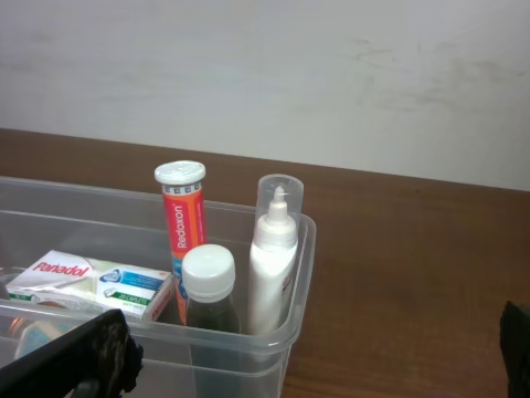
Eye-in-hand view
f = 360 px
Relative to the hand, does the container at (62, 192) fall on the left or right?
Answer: I'd say left.
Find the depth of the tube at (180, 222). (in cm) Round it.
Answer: Depth: 26 cm.
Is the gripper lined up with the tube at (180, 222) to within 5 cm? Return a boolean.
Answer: false
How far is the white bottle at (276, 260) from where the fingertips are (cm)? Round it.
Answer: The white bottle at (276, 260) is 14 cm away.
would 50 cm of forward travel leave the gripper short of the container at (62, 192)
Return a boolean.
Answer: false
